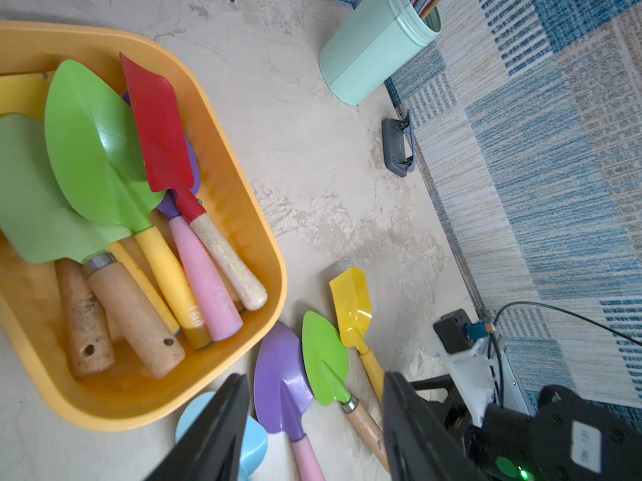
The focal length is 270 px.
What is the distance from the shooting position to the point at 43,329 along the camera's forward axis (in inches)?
6.38

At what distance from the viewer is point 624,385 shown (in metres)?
0.513

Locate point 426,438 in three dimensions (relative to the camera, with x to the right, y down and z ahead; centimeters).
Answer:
(2.6, 4.6, 6.9)

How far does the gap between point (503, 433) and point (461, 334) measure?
0.275 feet

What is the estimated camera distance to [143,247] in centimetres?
20.6

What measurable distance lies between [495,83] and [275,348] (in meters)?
0.565

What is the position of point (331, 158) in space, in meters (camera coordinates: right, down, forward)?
(0.015, -0.116, 0.406)

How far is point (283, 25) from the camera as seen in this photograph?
40.6 cm

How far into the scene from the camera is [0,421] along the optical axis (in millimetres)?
164

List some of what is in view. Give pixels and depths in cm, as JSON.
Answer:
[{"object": "yellow-orange storage box", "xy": [119, 405], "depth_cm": 16.7}, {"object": "yellow shovel", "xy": [350, 303], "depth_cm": 33.8}]

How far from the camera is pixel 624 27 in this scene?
37.6 centimetres

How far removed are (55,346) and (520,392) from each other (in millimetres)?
812

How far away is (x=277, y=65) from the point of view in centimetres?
38.0

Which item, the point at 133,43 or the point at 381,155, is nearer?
the point at 133,43

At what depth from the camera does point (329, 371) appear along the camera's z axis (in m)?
0.313

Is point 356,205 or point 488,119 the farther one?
point 488,119

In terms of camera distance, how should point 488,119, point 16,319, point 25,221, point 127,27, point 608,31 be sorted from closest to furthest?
point 16,319 → point 25,221 → point 127,27 → point 608,31 → point 488,119

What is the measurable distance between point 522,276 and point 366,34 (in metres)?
0.526
